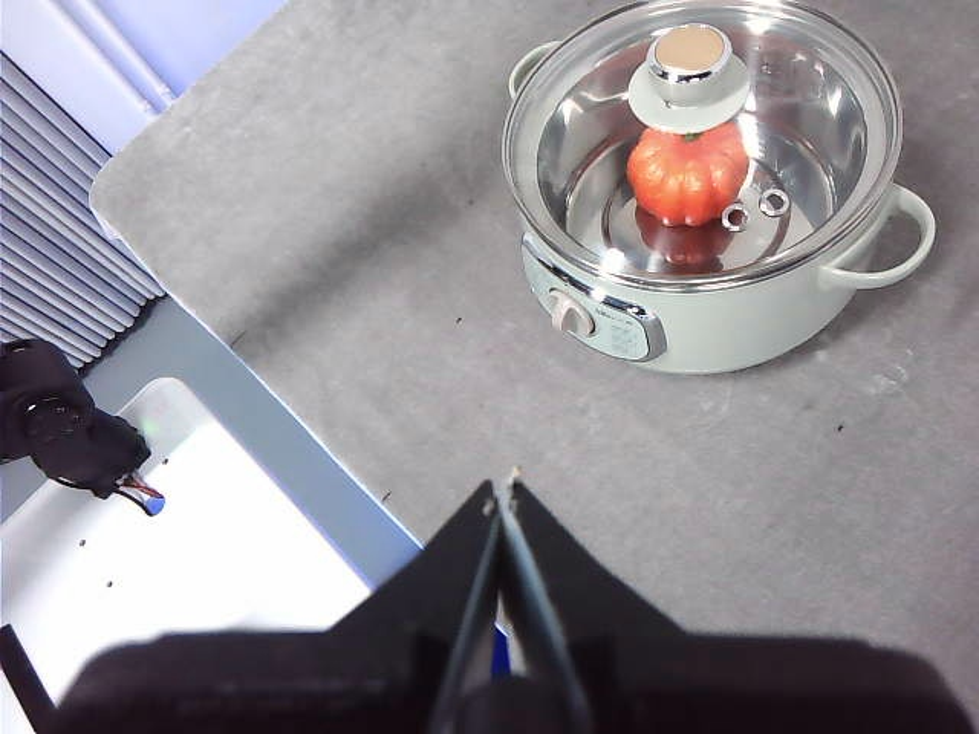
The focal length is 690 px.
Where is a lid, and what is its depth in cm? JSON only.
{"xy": [796, 92], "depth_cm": 46.9}
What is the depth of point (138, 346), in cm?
162.7
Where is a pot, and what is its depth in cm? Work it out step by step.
Location: (689, 328)
Edge pixels: (523, 234), (901, 122)
Size in the image = sqrt((901 - 523)^2 + (234 - 122)^2) = 394 px
Actual size: about 22.9 cm
Depth = focal length * actual size / size in the image = 690 * 22.9 / 394 = 40.1 cm
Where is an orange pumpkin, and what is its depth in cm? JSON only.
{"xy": [689, 172], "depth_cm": 45.9}
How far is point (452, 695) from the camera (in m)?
0.077
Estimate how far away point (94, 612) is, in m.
0.542
